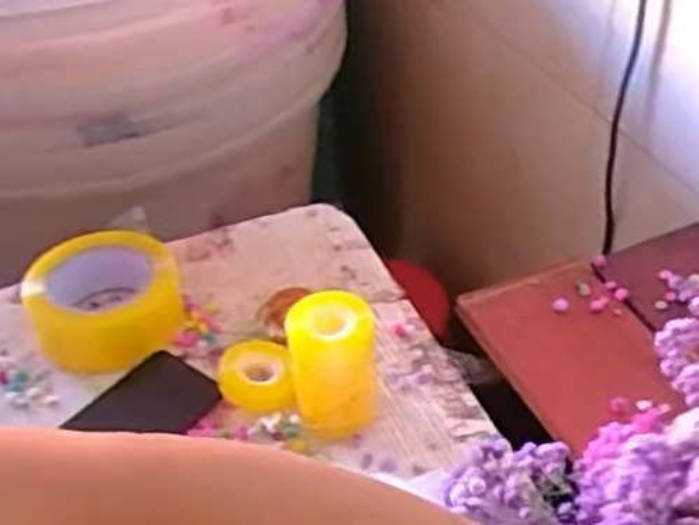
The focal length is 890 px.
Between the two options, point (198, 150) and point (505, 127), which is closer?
point (198, 150)

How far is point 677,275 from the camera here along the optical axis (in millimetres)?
753

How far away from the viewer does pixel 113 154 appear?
0.981m

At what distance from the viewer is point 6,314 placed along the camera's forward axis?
30.71 inches

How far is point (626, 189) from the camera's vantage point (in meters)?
0.962

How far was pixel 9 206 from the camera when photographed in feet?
3.435

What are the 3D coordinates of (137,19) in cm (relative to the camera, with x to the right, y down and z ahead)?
(-21.6, -24.8, 91.3)

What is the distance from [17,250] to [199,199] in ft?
0.867

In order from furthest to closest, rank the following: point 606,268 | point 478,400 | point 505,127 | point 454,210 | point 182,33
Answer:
point 454,210
point 505,127
point 182,33
point 606,268
point 478,400

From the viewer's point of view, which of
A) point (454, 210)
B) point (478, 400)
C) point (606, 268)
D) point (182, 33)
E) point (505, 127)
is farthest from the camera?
point (454, 210)

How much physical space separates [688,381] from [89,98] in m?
0.669

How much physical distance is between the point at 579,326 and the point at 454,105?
2.768 ft

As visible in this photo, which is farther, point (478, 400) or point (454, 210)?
point (454, 210)

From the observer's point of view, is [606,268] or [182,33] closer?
[606,268]

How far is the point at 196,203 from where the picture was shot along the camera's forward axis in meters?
1.057

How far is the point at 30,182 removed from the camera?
1.008 m

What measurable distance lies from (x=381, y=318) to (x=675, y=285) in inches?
9.87

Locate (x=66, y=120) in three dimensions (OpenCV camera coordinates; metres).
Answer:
(-0.300, -0.151, 0.954)

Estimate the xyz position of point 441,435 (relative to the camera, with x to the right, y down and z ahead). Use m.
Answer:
(0.068, 0.127, 0.654)

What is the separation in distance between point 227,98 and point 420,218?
83.1cm

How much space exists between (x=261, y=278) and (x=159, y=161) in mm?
276

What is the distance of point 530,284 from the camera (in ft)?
2.514

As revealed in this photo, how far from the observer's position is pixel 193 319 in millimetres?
742
